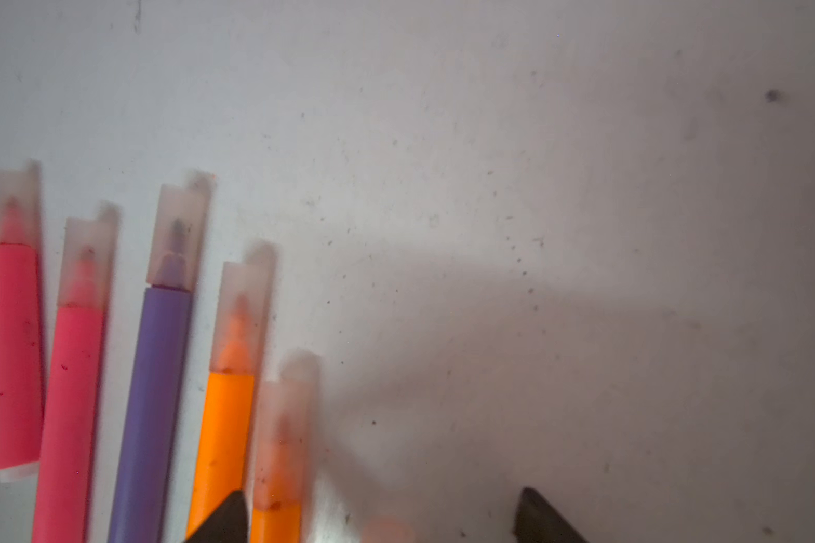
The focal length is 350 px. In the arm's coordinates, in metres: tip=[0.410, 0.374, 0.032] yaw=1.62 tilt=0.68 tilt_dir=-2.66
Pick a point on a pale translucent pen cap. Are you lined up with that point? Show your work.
Pale translucent pen cap: pixel (173, 267)
Going straight down, the gripper lands at: (388, 490)
Offset right in the image ≈ -0.080 m
Offset up in the image ≈ 0.071 m
Image right, in the arm's axes = (cos(yaw), sin(yaw)) = (cos(1.62), sin(1.62)) = (-0.049, 0.999)
Image up, in the arm's axes = (-sin(yaw), cos(yaw)) = (-0.999, -0.049)
Move = offset right · image right + offset up · image up = -0.080 · (-0.049, 0.999) + 0.071 · (-0.999, -0.049) = (-0.067, -0.083) m
Goal = tip + move = (0.410, 0.374) + (-0.067, -0.083) = (0.343, 0.291) m
Distance to move = √((-0.067)² + (-0.083)²) = 0.107 m
Lined up (within 0.02 m)? 0.107 ≥ 0.02, so no
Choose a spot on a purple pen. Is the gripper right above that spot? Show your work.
Purple pen: pixel (151, 407)
Going straight down, the gripper lands at: (388, 490)
Offset right in the image ≈ -0.086 m
Offset up in the image ≈ 0.022 m
Image right, in the arm's axes = (cos(yaw), sin(yaw)) = (cos(1.62), sin(1.62)) = (-0.049, 0.999)
Image up, in the arm's axes = (-sin(yaw), cos(yaw)) = (-0.999, -0.049)
Move = offset right · image right + offset up · image up = -0.086 · (-0.049, 0.999) + 0.022 · (-0.999, -0.049) = (-0.018, -0.087) m
Goal = tip + move = (0.410, 0.374) + (-0.018, -0.087) = (0.392, 0.287) m
Distance to move = √((-0.018)² + (-0.087)²) = 0.089 m
Lined up (within 0.02 m)? 0.089 ≥ 0.02, so no
